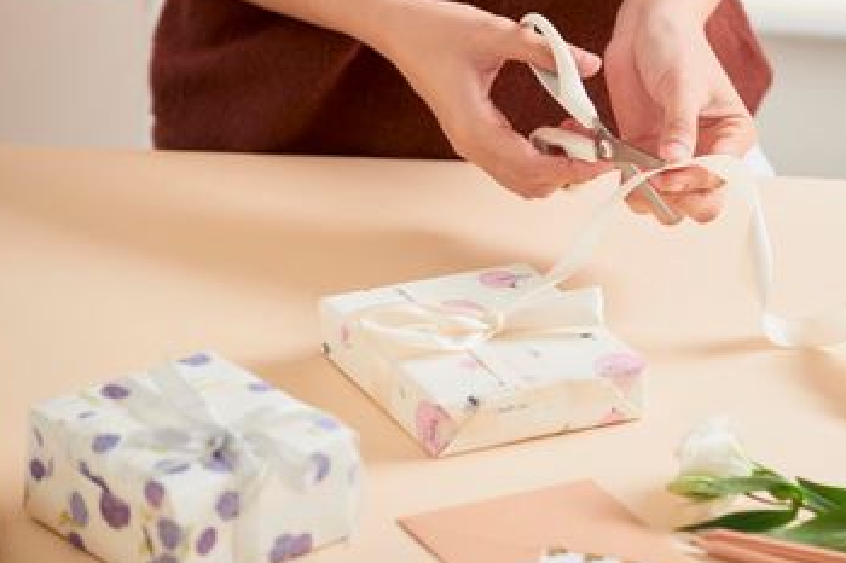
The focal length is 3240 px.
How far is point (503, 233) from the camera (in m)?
1.869
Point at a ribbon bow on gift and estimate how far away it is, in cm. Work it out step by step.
Pixel: (477, 327)
Edges: (351, 337), (603, 315)
Apparent span = sqrt((603 - 351)^2 + (337 - 315)^2) = 253 px
Real span: about 13.0 cm
Distance = focal length * real span / apparent span = 3240 * 13.0 / 253 = 166.5 cm
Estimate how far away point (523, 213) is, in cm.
189.5
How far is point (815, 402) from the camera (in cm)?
168.8
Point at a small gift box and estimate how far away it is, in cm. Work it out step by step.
Pixel: (189, 474)
Edges: (30, 467), (356, 482)
Apparent span = sqrt((356 - 30)^2 + (482 - 467)^2) = 326 px
Real span: about 15.1 cm
Distance = focal length * real span / apparent span = 3240 * 15.1 / 326 = 150.1 cm
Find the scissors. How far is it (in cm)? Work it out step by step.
Pixel: (590, 122)
Edges: (520, 20), (665, 223)
Apparent span = sqrt((665 - 520)^2 + (223 - 20)^2) = 249 px
Real span: about 13.6 cm
Distance = focal length * real span / apparent span = 3240 * 13.6 / 249 = 177.0 cm
